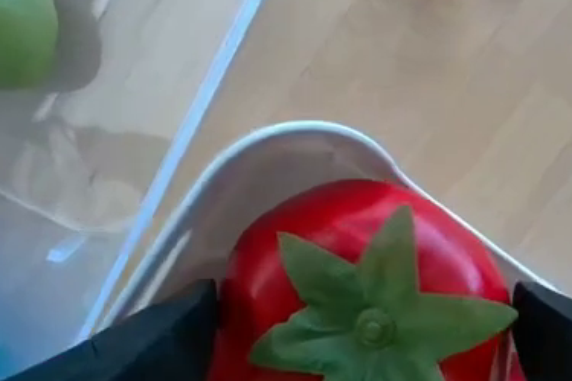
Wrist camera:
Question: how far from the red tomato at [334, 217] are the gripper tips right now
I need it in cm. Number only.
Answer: 2.6

